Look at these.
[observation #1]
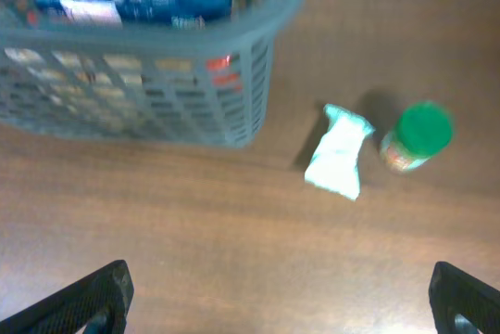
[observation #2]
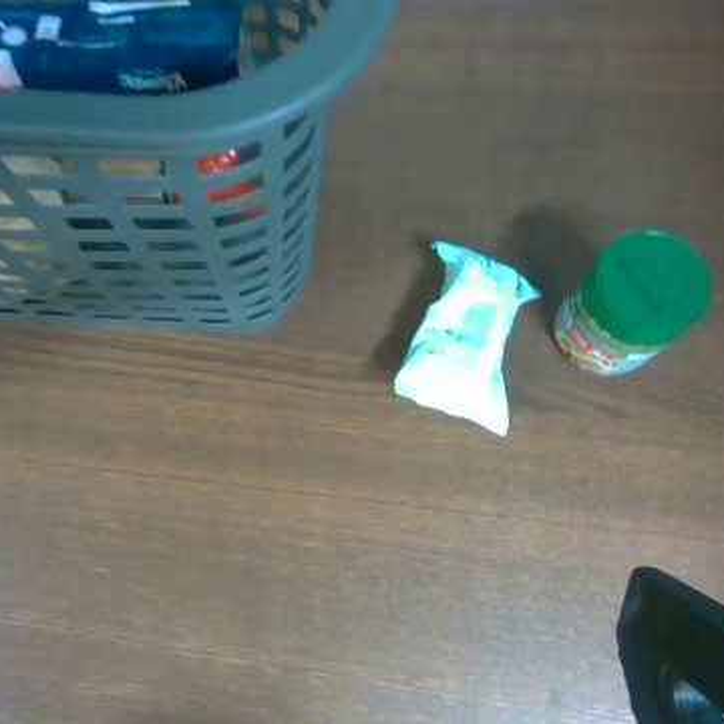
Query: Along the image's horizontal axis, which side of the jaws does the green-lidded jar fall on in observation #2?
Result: right
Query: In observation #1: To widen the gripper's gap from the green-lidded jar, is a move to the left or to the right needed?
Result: left
